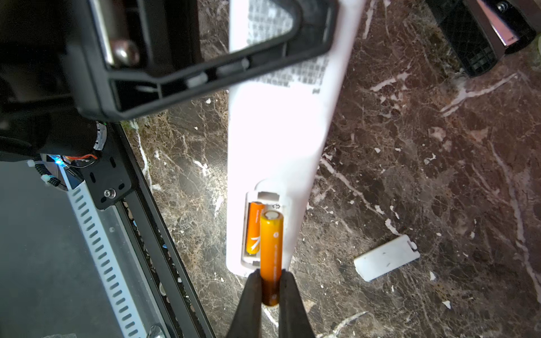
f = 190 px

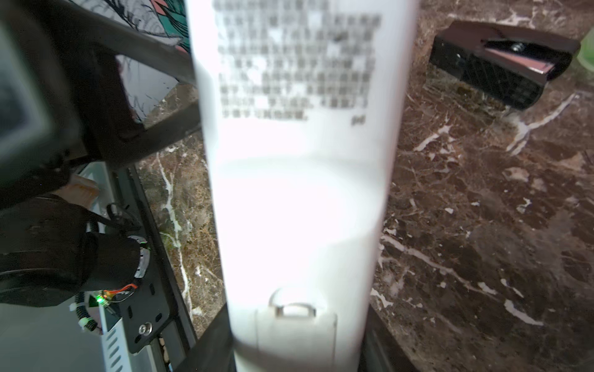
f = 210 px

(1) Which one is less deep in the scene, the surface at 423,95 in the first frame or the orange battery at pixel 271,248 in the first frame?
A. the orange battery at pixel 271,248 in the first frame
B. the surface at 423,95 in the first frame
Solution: A
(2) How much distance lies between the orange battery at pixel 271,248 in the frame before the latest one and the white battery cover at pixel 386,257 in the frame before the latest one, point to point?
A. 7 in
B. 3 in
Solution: A
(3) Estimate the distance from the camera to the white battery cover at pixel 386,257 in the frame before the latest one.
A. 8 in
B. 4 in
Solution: A
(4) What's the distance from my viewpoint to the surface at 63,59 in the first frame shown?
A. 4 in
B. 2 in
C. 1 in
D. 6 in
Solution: B
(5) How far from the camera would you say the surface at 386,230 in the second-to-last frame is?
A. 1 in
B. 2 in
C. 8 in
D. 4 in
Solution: C
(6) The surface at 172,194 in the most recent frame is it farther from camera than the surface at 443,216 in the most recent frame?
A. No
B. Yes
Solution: B
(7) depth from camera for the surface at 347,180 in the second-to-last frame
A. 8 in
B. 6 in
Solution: A
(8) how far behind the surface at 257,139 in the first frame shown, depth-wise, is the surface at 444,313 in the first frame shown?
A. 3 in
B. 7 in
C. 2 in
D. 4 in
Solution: D
